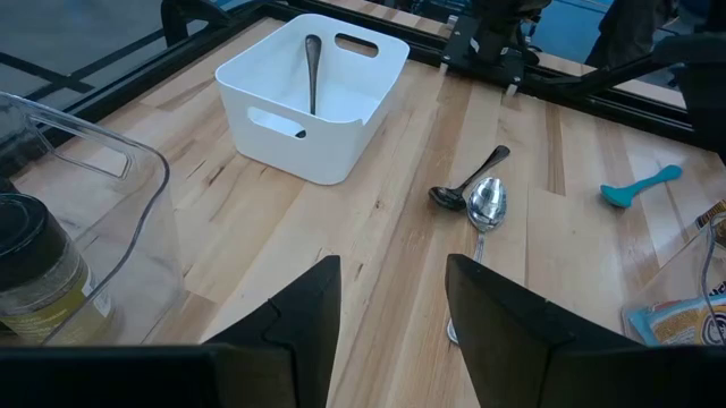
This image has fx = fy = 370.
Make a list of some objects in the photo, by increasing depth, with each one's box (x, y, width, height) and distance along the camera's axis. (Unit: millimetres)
glass jar: [0, 194, 111, 149], 176 mm
clear plastic bin: [622, 213, 104, 133], 258 mm
clear plastic bin: [0, 93, 184, 252], 320 mm
silver metal spoon: [447, 177, 60, 166], 360 mm
black spoon: [429, 145, 81, 66], 361 mm
white plastic basket: [216, 14, 192, 171], 399 mm
teal spoon: [600, 165, 83, 44], 406 mm
silver metal spoon: [295, 34, 27, 104], 447 mm

